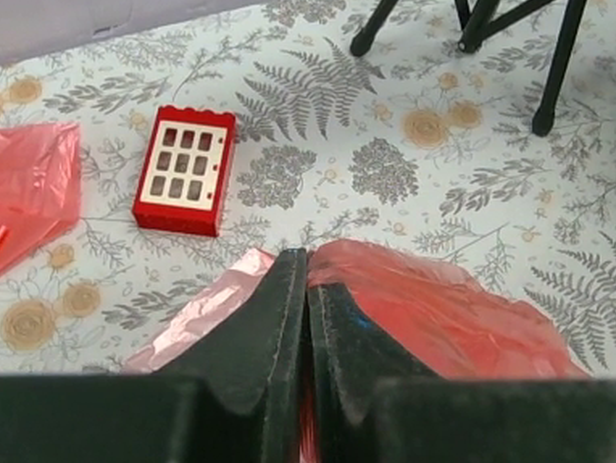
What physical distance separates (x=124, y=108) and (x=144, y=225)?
11.7 centimetres

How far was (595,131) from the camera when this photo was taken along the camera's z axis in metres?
0.565

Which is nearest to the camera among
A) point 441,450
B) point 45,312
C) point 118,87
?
point 441,450

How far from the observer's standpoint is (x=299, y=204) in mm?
522

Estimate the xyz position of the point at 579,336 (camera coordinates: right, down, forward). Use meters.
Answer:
(0.210, 0.081, 0.491)

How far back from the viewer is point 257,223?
51.3 cm

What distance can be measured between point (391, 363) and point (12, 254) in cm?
46.7

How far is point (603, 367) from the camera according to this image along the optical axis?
1.585 feet

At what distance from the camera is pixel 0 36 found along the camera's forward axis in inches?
21.26

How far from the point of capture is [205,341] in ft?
0.304

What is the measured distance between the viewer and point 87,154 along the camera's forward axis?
1.735 feet

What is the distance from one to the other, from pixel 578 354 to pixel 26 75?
518 millimetres

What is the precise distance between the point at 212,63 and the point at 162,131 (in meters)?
0.104

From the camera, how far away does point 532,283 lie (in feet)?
1.659

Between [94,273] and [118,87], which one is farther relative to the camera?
[118,87]

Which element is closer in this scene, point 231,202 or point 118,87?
point 231,202

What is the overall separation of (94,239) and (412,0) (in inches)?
14.80

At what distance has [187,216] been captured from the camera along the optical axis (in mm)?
478

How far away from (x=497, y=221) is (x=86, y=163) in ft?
1.135

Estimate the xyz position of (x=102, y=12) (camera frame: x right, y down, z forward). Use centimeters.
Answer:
(-18.5, -19.8, 55.8)

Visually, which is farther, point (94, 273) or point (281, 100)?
point (281, 100)

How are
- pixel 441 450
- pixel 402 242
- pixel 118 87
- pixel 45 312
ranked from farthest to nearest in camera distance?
pixel 118 87 > pixel 402 242 > pixel 45 312 > pixel 441 450

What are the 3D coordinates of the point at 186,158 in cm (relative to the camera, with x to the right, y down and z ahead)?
(-9.5, -5.7, 49.4)
